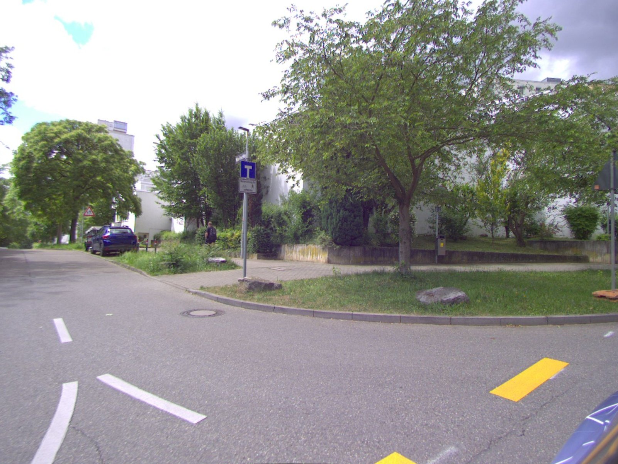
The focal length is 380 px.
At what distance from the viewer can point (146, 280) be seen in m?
11.0

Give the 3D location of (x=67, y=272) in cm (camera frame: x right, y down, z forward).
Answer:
(-792, 127, 1223)

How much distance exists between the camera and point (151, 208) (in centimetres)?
4408

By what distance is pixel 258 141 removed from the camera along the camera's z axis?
26.9 feet

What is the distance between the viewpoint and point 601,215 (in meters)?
20.3

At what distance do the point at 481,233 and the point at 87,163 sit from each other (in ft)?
101

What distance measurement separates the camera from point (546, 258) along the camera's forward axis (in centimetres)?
1777

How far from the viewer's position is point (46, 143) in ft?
99.1

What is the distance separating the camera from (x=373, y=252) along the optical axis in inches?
646

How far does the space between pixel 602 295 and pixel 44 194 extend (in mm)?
36383

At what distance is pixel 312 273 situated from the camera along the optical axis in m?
12.8

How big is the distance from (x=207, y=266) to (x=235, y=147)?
1174cm

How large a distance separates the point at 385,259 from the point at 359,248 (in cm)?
121

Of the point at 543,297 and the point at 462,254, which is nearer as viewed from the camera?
the point at 543,297

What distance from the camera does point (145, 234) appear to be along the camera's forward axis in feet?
145

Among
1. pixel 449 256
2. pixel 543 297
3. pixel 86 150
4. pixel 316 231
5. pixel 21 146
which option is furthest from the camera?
pixel 86 150

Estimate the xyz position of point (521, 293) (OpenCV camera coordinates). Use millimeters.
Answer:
(4278, 1186, 7963)

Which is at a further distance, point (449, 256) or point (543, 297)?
point (449, 256)

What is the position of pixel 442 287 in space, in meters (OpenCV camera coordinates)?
(3.02, 1.21, 8.88)

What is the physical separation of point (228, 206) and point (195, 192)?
4.55 metres

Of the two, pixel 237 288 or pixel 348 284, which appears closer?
pixel 237 288

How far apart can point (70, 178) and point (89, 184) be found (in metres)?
1.49

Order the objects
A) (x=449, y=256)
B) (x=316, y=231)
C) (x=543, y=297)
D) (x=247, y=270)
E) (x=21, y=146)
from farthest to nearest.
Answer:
(x=21, y=146) → (x=316, y=231) → (x=449, y=256) → (x=247, y=270) → (x=543, y=297)
